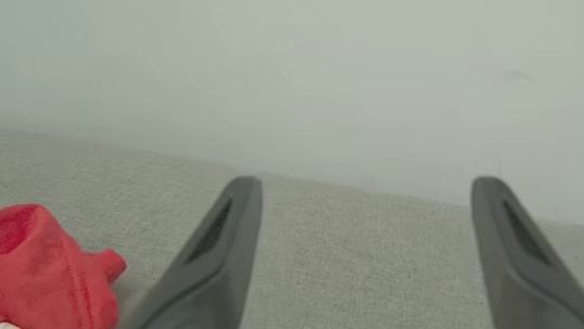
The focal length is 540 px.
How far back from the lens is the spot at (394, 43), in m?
Approximately 0.559 m.
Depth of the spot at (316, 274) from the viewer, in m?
About 0.323 m from the camera.
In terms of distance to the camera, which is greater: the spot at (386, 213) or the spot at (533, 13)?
Probably the spot at (533, 13).
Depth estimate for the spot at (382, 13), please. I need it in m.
Around 0.549 m.
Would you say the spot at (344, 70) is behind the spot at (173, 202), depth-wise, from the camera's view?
yep
